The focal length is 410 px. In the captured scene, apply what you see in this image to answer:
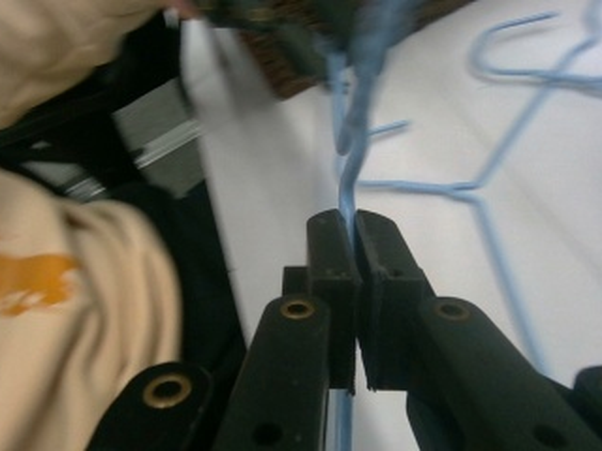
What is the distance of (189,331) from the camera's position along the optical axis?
35.7 centimetres

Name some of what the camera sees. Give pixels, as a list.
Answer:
- blue wire (350,179)

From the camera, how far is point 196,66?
432 mm

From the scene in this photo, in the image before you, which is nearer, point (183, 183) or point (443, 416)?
point (443, 416)

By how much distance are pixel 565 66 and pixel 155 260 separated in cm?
35.2

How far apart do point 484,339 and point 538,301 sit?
187mm

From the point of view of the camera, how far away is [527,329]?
0.21 m

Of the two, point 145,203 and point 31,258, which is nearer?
point 31,258

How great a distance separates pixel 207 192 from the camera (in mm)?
453

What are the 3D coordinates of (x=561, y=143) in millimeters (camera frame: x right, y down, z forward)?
(165, -52, 254)

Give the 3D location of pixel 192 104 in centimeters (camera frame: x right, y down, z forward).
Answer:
(-10.8, -12.1, 40.8)

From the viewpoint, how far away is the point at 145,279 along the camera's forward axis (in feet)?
1.15

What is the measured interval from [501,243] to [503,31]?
181 mm

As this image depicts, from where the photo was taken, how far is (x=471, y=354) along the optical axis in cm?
6.0

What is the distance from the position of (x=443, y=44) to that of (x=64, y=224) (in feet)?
1.18

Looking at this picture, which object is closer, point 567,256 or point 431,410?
point 431,410

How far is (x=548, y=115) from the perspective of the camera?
266mm

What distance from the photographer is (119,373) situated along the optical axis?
0.32 metres
